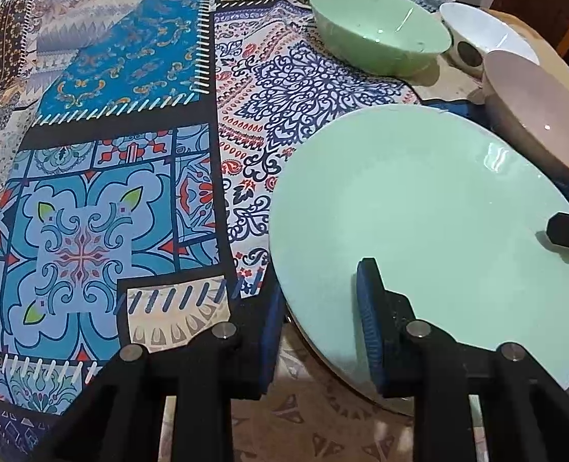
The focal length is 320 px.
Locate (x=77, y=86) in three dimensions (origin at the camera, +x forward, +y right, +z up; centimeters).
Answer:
(22.8, -20.3, 12.6)

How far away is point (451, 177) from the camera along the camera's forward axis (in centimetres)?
15.9

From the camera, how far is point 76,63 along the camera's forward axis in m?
0.24

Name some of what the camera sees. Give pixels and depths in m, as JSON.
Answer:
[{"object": "pale green plate", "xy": [426, 219], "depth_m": 0.147}, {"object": "patchwork tablecloth", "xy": [110, 148], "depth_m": 0.206}]

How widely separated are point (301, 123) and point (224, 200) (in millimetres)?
73

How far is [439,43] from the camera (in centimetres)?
22.9

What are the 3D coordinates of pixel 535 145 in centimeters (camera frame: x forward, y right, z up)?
(15.9, 17.1, 5.4)

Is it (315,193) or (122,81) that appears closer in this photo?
(315,193)

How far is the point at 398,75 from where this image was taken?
24.2cm

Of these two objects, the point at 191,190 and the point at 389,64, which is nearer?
the point at 191,190

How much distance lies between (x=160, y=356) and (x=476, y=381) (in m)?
0.08

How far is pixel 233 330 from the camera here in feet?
0.27

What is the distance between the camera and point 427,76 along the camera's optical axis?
25.4 centimetres

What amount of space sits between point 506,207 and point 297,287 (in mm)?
135

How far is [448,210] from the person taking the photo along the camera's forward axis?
15.0cm

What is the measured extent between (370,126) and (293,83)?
0.328ft

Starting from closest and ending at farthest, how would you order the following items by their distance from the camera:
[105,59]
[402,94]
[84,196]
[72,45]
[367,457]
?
1. [367,457]
2. [84,196]
3. [402,94]
4. [105,59]
5. [72,45]

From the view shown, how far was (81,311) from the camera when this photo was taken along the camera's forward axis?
0.15 metres
